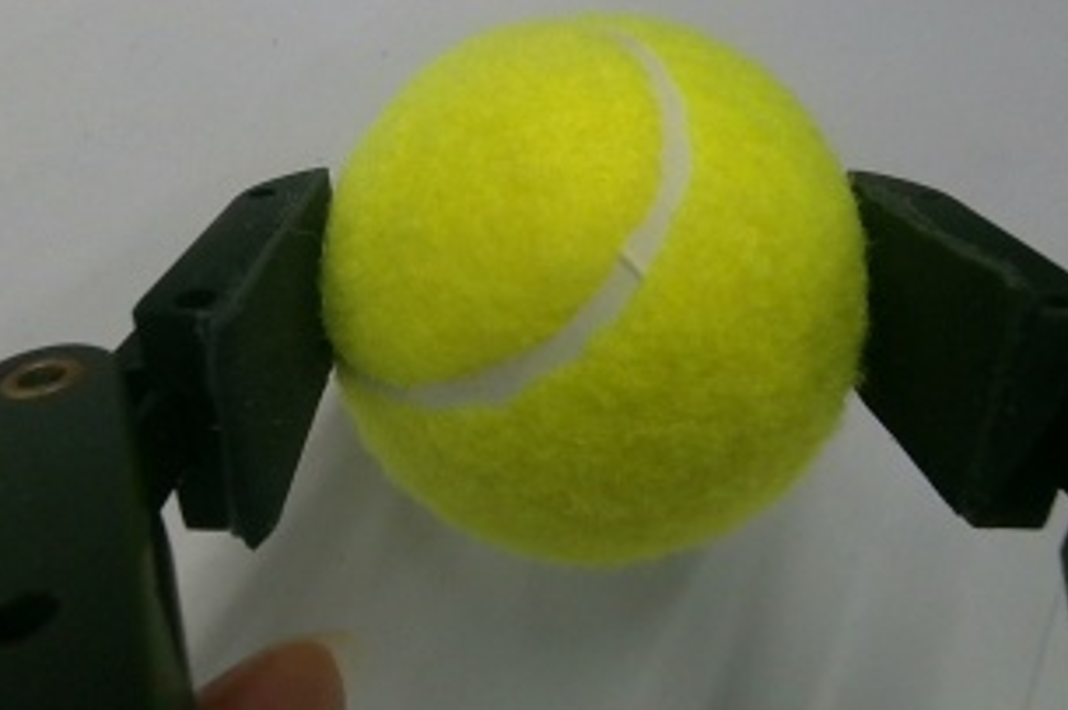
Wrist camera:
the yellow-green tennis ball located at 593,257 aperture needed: 7 cm.
